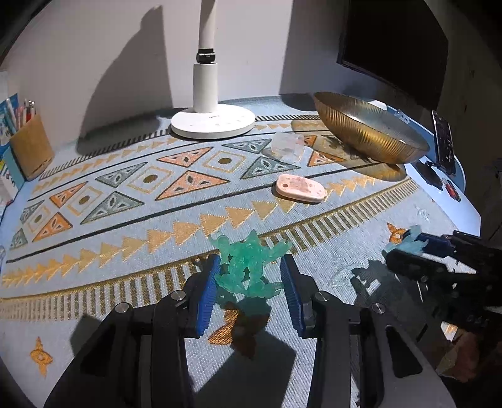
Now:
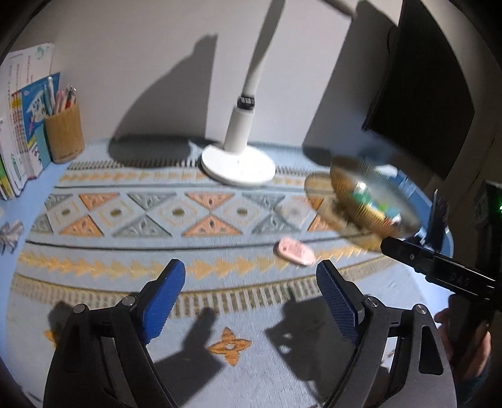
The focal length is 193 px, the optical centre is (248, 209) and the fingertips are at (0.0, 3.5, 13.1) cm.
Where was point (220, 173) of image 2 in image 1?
[193, 130]
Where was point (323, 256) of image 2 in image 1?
[335, 189]
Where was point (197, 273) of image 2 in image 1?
[178, 237]
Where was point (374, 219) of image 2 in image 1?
[381, 142]
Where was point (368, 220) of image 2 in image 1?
[374, 145]
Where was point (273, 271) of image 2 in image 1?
[278, 214]
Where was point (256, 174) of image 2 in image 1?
[234, 122]
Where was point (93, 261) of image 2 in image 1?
[62, 257]
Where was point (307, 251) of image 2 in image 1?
[315, 184]
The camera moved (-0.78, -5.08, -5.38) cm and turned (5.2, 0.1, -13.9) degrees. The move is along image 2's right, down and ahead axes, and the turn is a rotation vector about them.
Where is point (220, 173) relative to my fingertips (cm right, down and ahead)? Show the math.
Same point in image 1: (193, 130)
Lens distortion: too large to triangulate
Estimated depth ≈ 34.2 cm
Right of the camera ≈ -5.1 cm
Down from the camera ≈ -6.6 cm
Offset = (right, down, depth) − fingertips = (-5.1, -6.6, 34.2) − (0.0, 3.5, 13.1) = (-5.1, -10.1, 21.1) cm
Between the fingers? no
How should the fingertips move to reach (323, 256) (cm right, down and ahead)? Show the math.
Same point in image 1: (335, 189)
Lens distortion: too large to triangulate
Estimated depth ≈ 27.7 cm
Right of the camera ≈ 11.4 cm
Down from the camera ≈ 7.3 cm
Offset = (right, down, depth) − fingertips = (11.4, 7.3, 27.7) − (0.0, 3.5, 13.1) = (11.4, 3.8, 14.6) cm
Between the fingers? no
